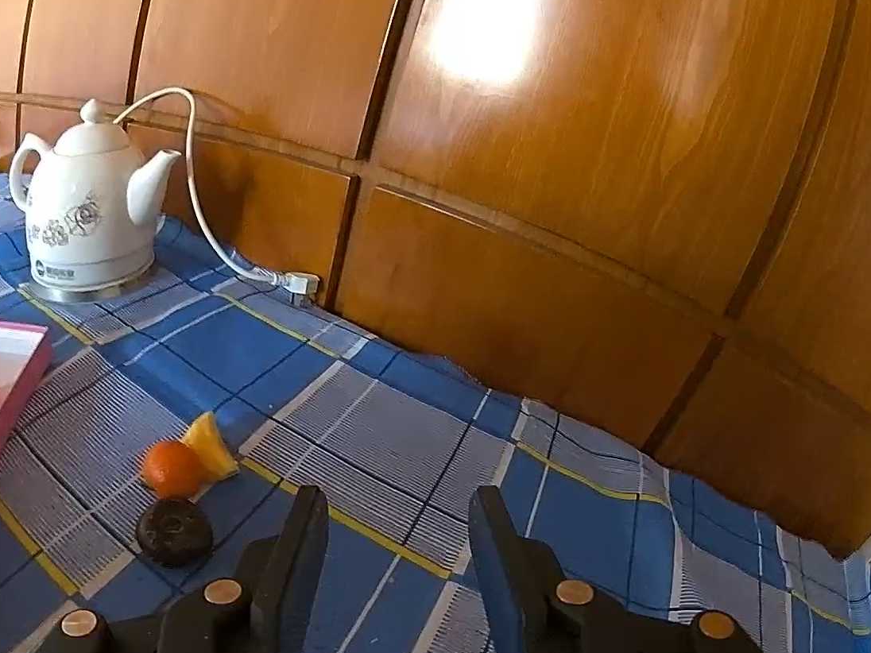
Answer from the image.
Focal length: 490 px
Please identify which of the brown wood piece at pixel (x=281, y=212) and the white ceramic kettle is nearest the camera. white ceramic kettle
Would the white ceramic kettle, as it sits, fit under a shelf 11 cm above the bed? No
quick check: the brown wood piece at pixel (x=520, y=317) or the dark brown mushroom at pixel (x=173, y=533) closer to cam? dark brown mushroom
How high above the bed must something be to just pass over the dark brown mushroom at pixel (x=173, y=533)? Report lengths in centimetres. 2.4
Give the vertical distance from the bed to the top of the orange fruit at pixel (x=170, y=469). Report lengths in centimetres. 3.3
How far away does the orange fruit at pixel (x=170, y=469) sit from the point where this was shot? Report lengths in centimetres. 26.9
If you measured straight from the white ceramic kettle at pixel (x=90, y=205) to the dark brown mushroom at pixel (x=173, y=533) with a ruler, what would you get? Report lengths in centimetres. 32.1
